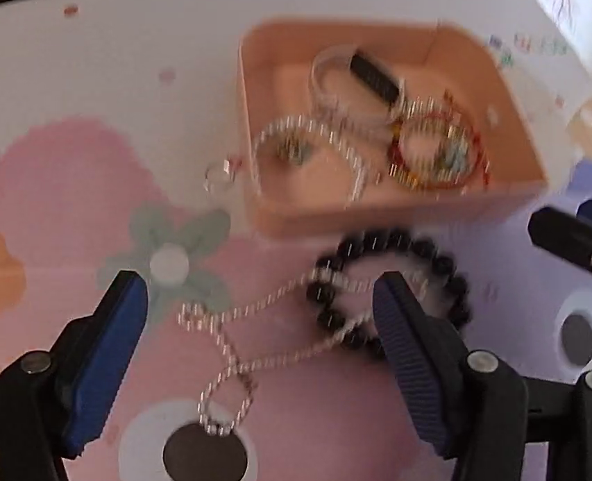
Operator: How much distance separates the camera from the point at [156, 432]?
Robot: 7.7 inches
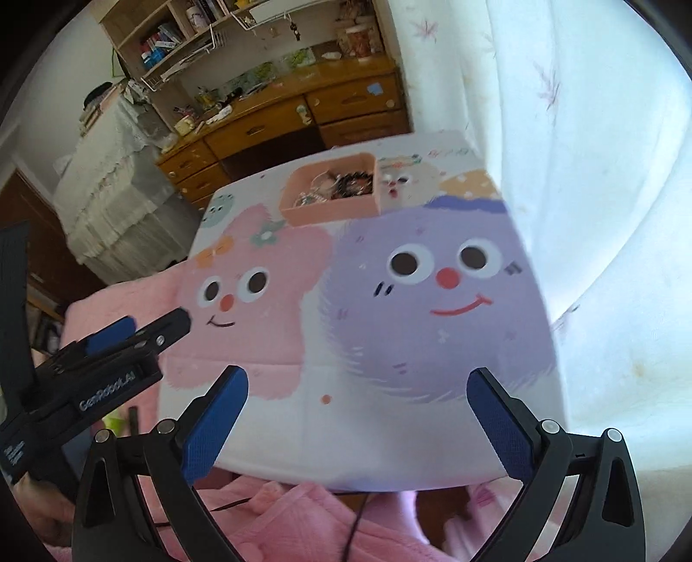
Operator: How much distance separates the camera from the point at [283, 131]?
Robot: 35.4 inches
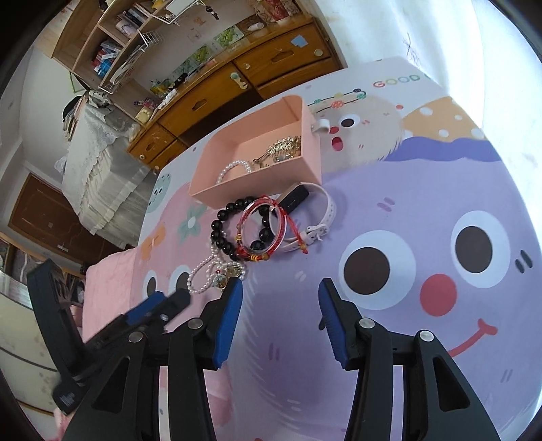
Operator: How much distance separates the camera from the point at [362, 116]?
Robot: 8.9 inches
